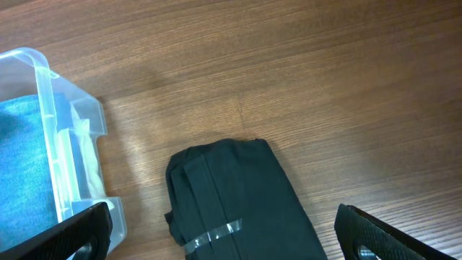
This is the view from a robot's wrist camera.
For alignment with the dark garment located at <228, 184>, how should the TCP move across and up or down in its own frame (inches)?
0.1 to the left, 5.0 down
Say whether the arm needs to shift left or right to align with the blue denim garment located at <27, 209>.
left
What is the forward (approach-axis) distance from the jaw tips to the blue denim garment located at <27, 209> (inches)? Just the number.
5.2
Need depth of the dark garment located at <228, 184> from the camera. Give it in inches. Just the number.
12.3
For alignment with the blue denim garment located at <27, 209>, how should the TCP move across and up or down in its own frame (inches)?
9.2 to the left, 5.0 down
